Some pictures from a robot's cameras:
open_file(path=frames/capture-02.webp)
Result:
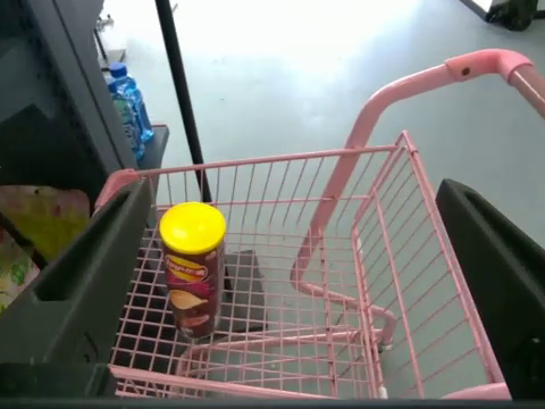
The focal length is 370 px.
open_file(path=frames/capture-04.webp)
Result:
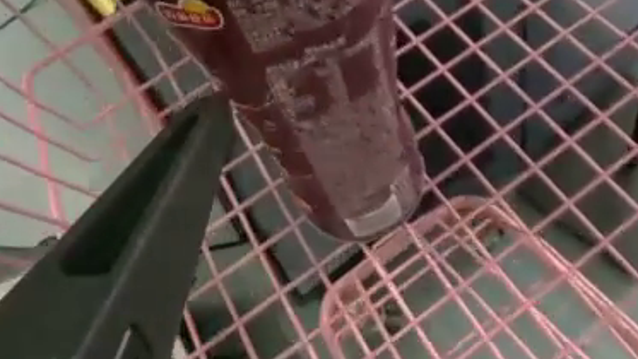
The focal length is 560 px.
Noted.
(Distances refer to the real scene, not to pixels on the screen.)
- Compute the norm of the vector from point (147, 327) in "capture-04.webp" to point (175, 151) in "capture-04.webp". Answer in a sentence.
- The vector from point (147, 327) in "capture-04.webp" to point (175, 151) in "capture-04.webp" has a length of 0.031 metres.
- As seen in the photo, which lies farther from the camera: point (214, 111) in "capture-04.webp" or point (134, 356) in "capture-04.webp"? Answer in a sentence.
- Between point (214, 111) in "capture-04.webp" and point (134, 356) in "capture-04.webp", the object deeper in the scene is point (214, 111) in "capture-04.webp".
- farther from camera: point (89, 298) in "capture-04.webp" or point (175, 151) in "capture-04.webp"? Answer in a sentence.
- For point (89, 298) in "capture-04.webp" versus point (175, 151) in "capture-04.webp", the deeper object is point (175, 151) in "capture-04.webp".
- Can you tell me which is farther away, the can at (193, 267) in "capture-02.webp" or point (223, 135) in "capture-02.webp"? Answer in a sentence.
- Comparing point (223, 135) in "capture-02.webp" and the can at (193, 267) in "capture-02.webp", the more distant object is point (223, 135) in "capture-02.webp".
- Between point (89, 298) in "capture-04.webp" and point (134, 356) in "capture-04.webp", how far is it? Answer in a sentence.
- Going straight from point (134, 356) in "capture-04.webp" to point (89, 298) in "capture-04.webp" covers 0.012 metres.
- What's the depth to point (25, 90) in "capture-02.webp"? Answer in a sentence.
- Point (25, 90) in "capture-02.webp" appears at a camera distance of 0.388 metres.
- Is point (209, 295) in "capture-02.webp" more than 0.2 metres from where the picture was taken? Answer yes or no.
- yes
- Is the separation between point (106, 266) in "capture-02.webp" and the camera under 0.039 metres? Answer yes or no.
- no
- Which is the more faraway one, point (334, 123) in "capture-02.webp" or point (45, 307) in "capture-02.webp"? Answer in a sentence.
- As for point (334, 123) in "capture-02.webp" and point (45, 307) in "capture-02.webp", the farther away is point (334, 123) in "capture-02.webp".
